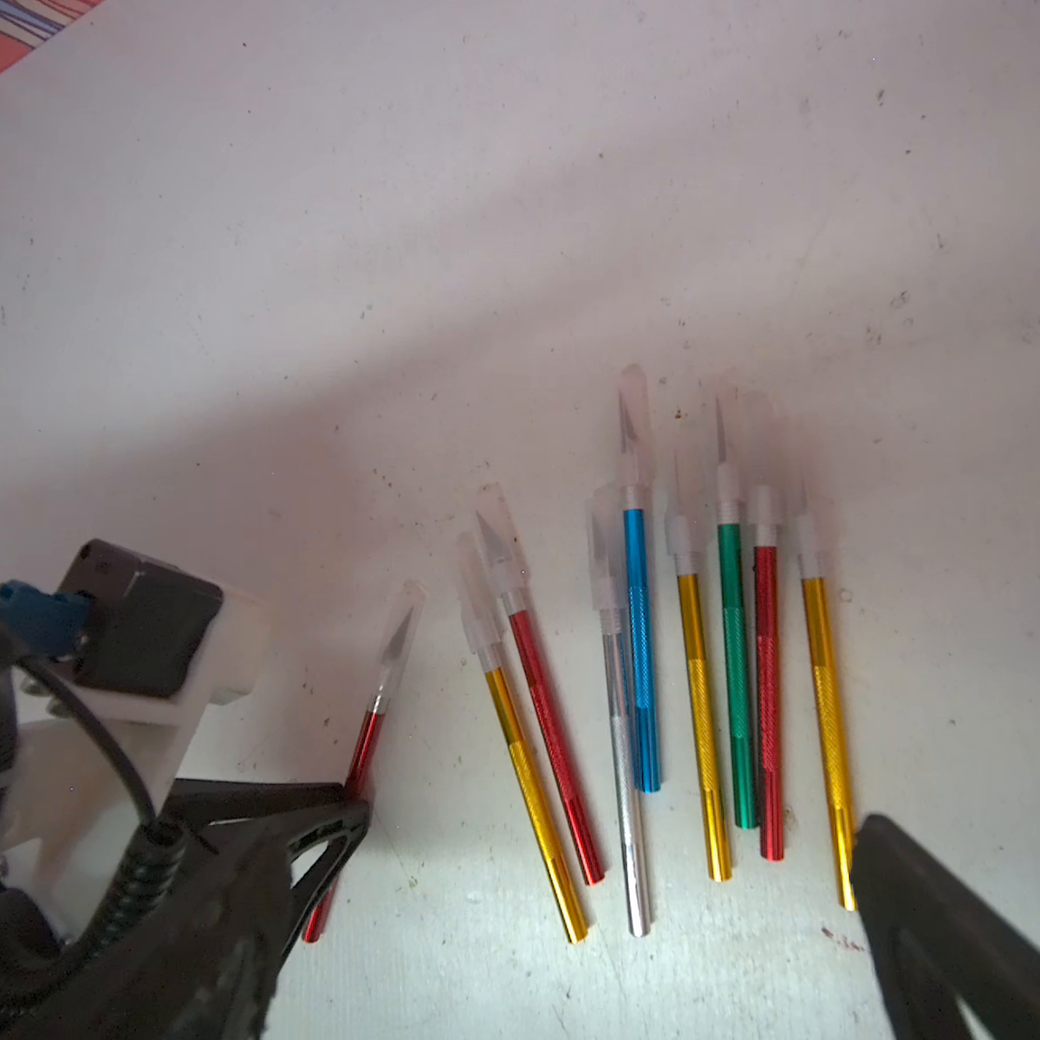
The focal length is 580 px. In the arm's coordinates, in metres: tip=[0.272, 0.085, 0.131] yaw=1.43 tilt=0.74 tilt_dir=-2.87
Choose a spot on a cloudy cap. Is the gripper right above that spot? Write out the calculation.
Cloudy cap: at (632, 405)
Spot straight below the gripper: (695, 742)
Offset right in the picture: about -0.021 m
Offset up in the picture: about 0.119 m
Picture right, in the arm's axes = (cos(yaw), sin(yaw)) = (cos(1.43), sin(1.43)) = (0.140, 0.990)
Picture up, in the arm's axes = (-sin(yaw), cos(yaw)) = (-0.990, 0.140)
Move = offset right * picture right + offset up * picture up = -0.021 * (0.140, 0.990) + 0.119 * (-0.990, 0.140) = (-0.121, -0.004) m
New position = tip + move = (0.272, 0.085) + (-0.121, -0.004) = (0.151, 0.081) m
Length of the move = sqrt((-0.121)^2 + (-0.004)^2) = 0.121 m
Lined up (within 0.02 m)? 0.121 >= 0.02, so no
